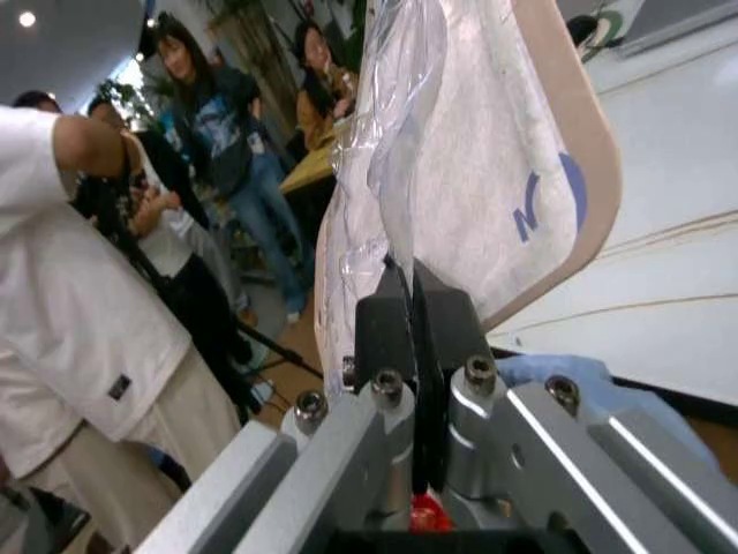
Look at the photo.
<question>distance camera the pack at [461, 163]
[millimetres] Answer in a sentence.</question>
<answer>I'd estimate 141 millimetres.</answer>
<question>Depth reading at the spot at [664, 266], in millimetres? Answer in a sentence.</question>
<answer>The spot at [664, 266] sits about 385 millimetres away.</answer>
<question>which is nearer, the spot at [305, 319] or the spot at [578, 261]
Tell me briefly.</question>
<answer>The spot at [578, 261], by the look of it.</answer>
<question>Which is closer to the camera if you compare the spot at [266, 186] and the spot at [712, 144]? Tell me briefly.</question>
<answer>The spot at [712, 144], I think.</answer>
<question>Does the spot at [310, 149] lie beyond 6000 millimetres of the camera? Write 1 for yes and 0 for no.</question>
<answer>0</answer>
<question>How far off is the spot at [491, 283] from whoever took this picture, in millimetres? Tell me briefly.</question>
<answer>Maybe 137 millimetres.</answer>
<question>Quick check: how far is the pack at [461, 163] from the spot at [578, 261], in millimetres? Tell me briefly.</question>
<answer>About 48 millimetres.</answer>
<question>Between the spot at [310, 149] and the spot at [305, 319], how far is it, in millimetres? Tell me briefly.</question>
<answer>Straight line: 843 millimetres.</answer>
